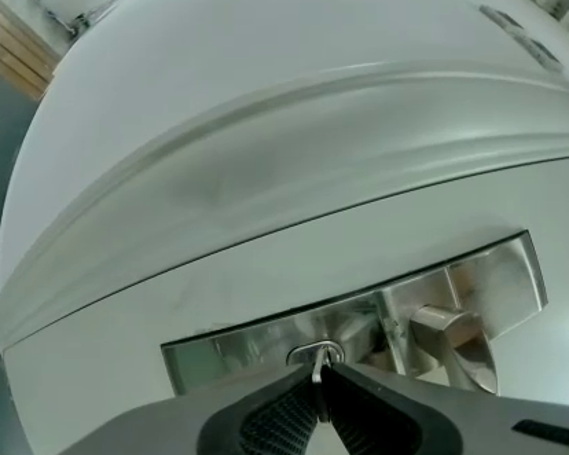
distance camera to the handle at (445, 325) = 65 mm
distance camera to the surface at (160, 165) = 170 mm
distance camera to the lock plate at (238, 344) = 128 mm
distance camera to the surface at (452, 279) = 106 mm
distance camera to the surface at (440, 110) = 136 mm
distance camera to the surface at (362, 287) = 123 mm
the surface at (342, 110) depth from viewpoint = 148 mm
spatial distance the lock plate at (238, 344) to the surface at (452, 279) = 152 mm
